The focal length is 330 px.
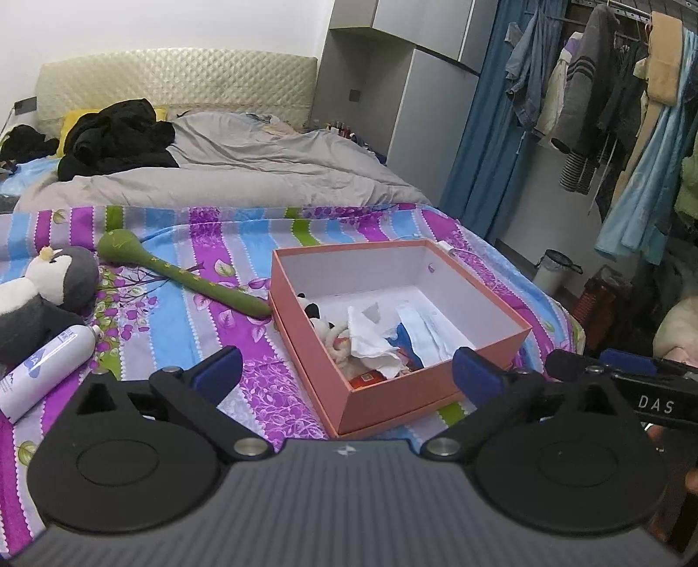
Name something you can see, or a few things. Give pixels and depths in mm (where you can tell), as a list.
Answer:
- orange box (384, 408): 369 mm
- striped bedspread (183, 323): 504 mm
- green stick-shaped soft toy (183, 275): 572 mm
- white bottle (48, 371)

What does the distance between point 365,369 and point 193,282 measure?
354 millimetres

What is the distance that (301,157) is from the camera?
1.123 m

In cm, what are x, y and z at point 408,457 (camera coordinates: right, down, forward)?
(1.2, 3.6, 5.6)

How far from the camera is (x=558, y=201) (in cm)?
199.7

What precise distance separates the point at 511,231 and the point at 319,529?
2722 mm

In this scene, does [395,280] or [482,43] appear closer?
[395,280]

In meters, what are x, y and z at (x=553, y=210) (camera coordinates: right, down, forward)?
(1.522, -0.472, 2.044)

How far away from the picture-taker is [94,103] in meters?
1.239

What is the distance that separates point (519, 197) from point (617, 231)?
138.5 centimetres

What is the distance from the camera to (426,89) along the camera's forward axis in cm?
192.6

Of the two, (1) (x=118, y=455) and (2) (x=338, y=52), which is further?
(2) (x=338, y=52)

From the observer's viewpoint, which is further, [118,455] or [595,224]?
[595,224]

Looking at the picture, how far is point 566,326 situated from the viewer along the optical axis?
0.688 metres

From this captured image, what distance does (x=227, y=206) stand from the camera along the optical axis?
2.545 ft

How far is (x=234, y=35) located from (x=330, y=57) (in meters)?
0.689

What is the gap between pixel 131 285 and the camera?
21.29 inches

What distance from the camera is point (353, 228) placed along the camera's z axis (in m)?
0.918
